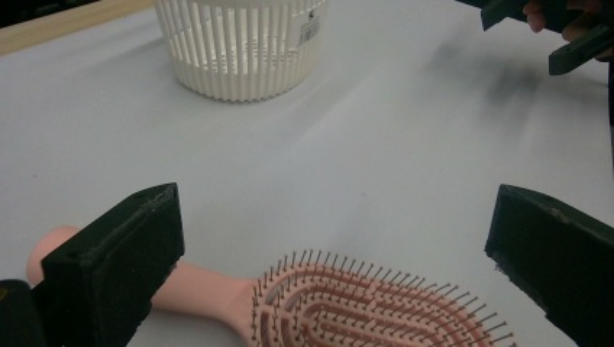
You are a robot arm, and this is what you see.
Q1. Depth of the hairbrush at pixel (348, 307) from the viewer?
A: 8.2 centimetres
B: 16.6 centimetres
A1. B

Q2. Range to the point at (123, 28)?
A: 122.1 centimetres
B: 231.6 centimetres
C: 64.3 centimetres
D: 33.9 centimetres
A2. D

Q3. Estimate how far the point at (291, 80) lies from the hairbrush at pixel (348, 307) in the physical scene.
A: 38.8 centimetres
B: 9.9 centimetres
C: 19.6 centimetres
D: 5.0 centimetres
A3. C

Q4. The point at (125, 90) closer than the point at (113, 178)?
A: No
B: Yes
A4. A

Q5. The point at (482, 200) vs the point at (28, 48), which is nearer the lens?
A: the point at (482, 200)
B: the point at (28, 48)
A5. A

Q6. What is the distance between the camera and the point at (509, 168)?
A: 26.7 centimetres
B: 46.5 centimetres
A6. A

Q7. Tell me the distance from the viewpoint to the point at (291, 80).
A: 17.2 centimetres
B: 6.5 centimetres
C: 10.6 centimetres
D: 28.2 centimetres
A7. D

